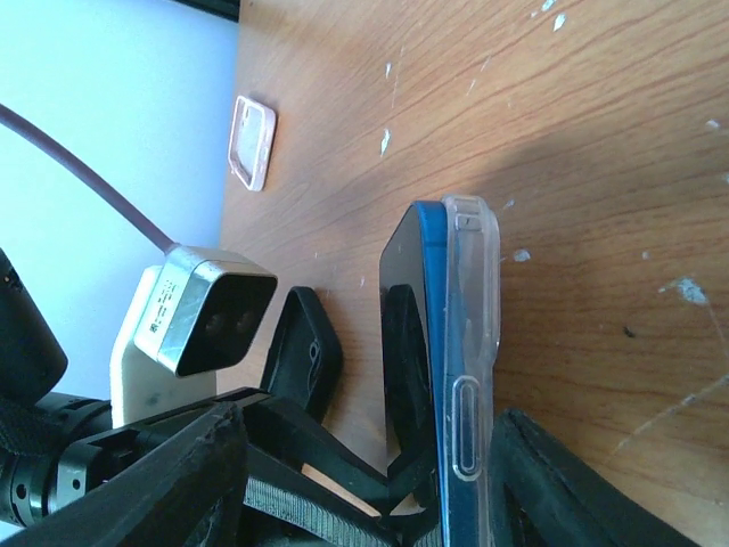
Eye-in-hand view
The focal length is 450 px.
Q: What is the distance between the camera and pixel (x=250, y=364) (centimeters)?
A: 40.0
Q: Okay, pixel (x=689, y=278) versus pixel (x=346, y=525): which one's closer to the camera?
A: pixel (x=689, y=278)
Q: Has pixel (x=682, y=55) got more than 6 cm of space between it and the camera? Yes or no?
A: yes
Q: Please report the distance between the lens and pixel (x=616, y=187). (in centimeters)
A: 11.2
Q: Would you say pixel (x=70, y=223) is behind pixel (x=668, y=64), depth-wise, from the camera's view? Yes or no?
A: yes
